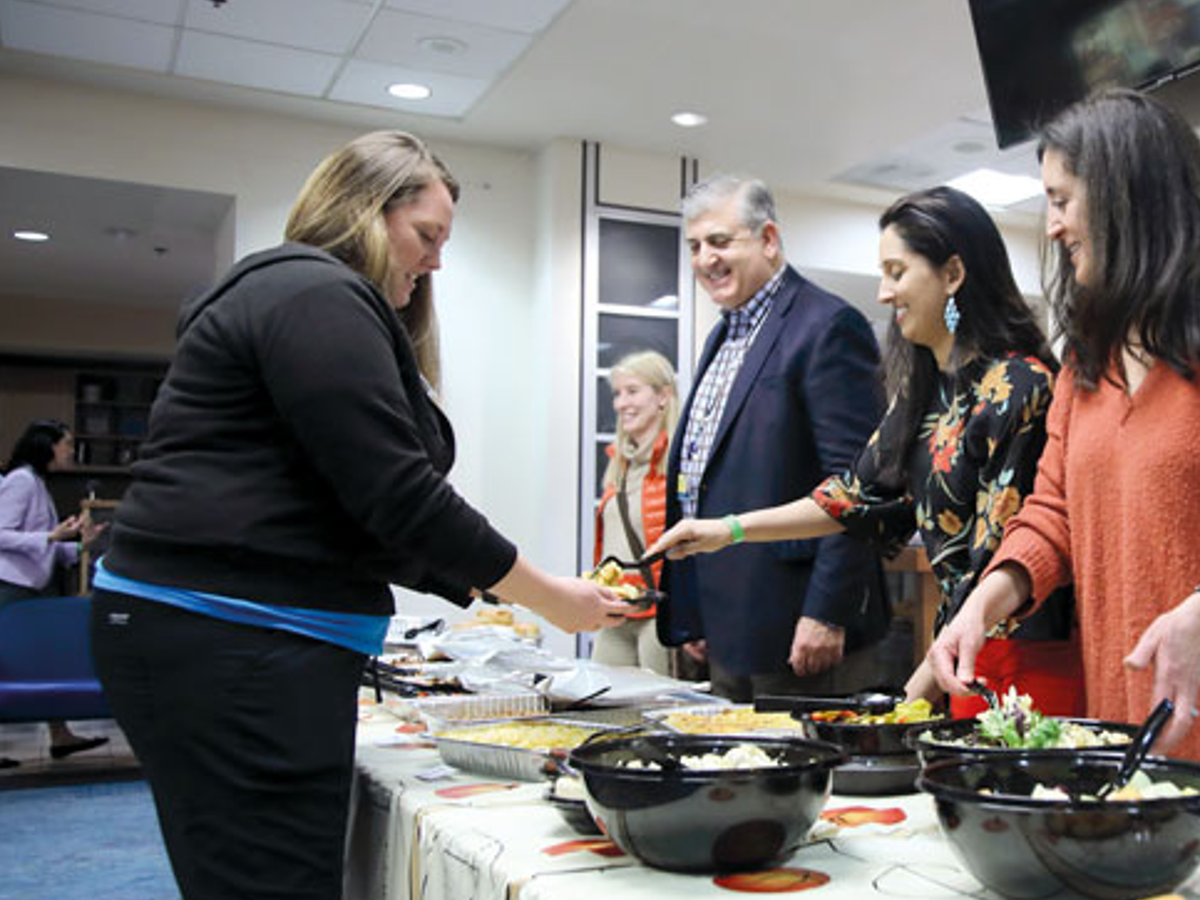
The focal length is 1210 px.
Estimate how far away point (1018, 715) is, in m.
1.053
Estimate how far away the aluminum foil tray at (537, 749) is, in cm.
138.6
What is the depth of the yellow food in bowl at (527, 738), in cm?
147.5
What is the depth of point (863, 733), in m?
1.238
